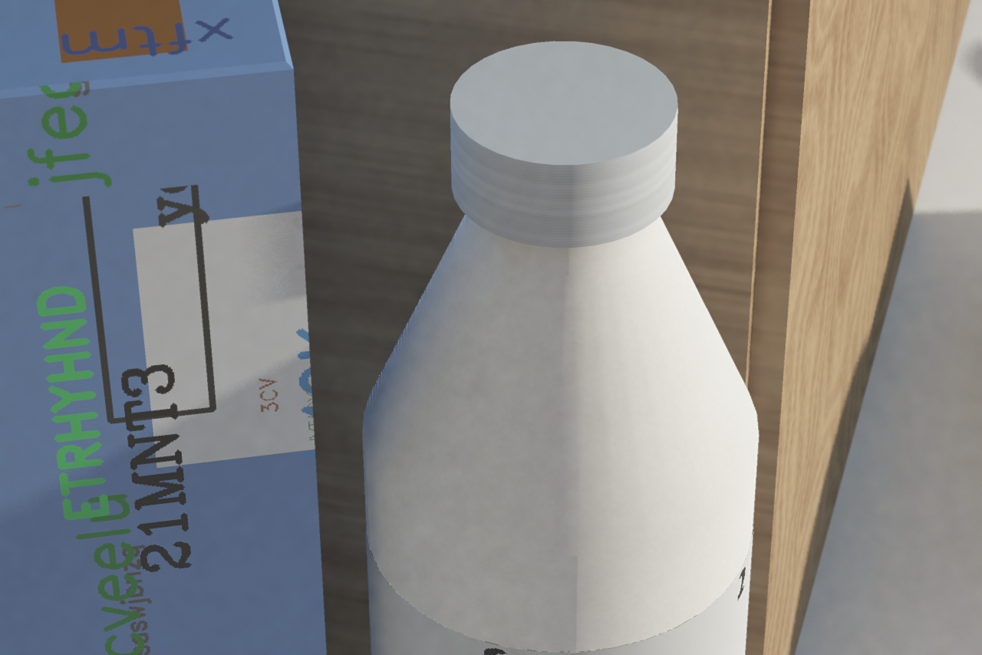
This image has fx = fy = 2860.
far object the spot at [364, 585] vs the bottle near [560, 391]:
the spot at [364, 585]
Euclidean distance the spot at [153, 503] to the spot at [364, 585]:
12 centimetres
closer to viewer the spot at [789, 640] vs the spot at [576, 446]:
the spot at [576, 446]
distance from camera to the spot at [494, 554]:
39 centimetres
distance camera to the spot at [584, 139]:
37 centimetres
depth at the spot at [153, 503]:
39 centimetres
